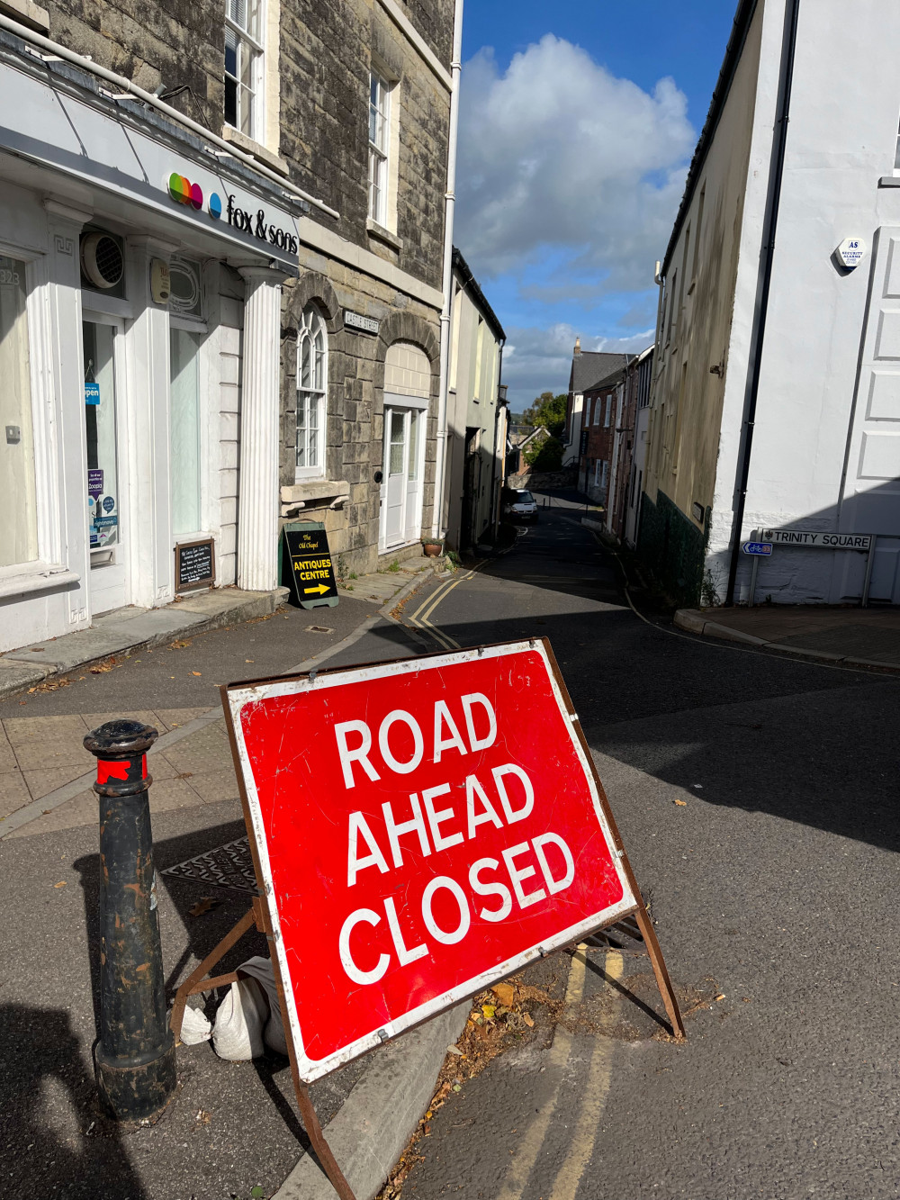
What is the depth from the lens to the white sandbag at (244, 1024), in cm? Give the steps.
Edge pixels: (246, 977), (235, 1061)
Physical size across the line of sight ≈ 28.6 cm
Size in the image = √((246 - 235)² + (1061 - 977)²) = 85 px
Focal length ≈ 850 px
Depth = focal length × physical size / size in the image = 850 × 28.6 / 85 = 286.0 cm
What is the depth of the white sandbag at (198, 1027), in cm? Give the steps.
Edge pixels: (187, 1004), (187, 1045)
Physical size across the line of sight ≈ 14.3 cm
Size in the image = 1045 - 1004 = 41 px
Depth = focal length × physical size / size in the image = 850 × 14.3 / 41 = 296.5 cm
